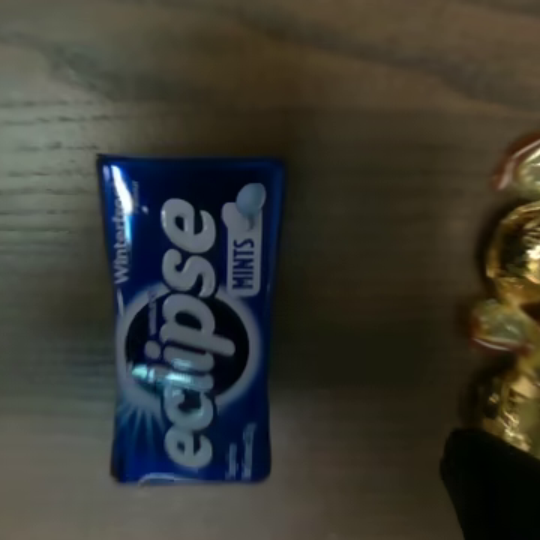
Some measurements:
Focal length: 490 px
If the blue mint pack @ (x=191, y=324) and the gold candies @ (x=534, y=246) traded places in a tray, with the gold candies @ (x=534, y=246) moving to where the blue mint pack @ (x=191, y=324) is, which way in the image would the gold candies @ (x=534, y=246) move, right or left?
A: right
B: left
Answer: B: left
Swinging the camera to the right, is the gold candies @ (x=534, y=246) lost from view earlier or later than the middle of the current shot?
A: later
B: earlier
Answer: A: later
